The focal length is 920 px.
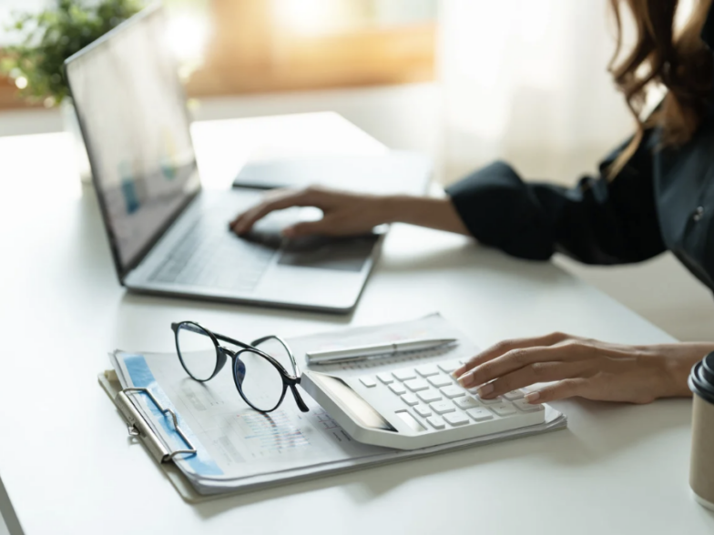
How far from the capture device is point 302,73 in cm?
228

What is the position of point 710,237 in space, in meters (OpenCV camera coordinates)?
(0.40, -0.03, 1.04)

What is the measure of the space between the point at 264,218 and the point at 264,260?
15 centimetres

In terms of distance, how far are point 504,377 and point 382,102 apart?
1.58m

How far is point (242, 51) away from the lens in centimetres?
222

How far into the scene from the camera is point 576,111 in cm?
224

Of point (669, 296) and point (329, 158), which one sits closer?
point (329, 158)

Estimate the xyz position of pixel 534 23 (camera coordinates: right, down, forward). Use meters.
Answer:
(0.41, -0.57, 2.12)

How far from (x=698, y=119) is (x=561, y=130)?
43.6 inches

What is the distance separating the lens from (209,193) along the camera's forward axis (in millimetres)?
1387

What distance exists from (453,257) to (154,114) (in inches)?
17.4

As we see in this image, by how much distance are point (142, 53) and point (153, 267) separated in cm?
32

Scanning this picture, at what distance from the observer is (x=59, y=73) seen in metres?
1.34

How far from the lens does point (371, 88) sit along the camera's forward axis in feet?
7.58

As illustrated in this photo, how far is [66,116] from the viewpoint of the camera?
55.9 inches

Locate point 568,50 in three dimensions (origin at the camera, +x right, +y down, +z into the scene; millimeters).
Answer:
(503, -517, 2169)

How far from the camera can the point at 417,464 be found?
697 mm

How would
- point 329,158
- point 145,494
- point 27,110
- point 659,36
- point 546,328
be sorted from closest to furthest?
point 145,494 → point 546,328 → point 659,36 → point 329,158 → point 27,110

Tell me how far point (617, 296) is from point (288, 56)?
1.05 meters

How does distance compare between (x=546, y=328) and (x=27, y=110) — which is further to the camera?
(x=27, y=110)

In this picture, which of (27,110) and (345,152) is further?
(27,110)

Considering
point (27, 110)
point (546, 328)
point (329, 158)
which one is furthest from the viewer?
point (27, 110)

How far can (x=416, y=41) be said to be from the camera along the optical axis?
234cm
